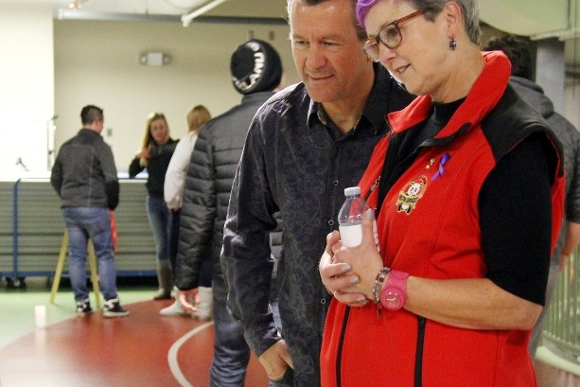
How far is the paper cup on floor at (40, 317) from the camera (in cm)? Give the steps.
Edge pixels: (39, 304), (40, 328)
Actual size ≈ 19.2 cm
Apparent size = √((40 - 39)² + (328 - 304)²) = 24 px
Focal length ≈ 900 px
Depth = focal length × actual size / apparent size = 900 × 19.2 / 24 = 720.0 cm
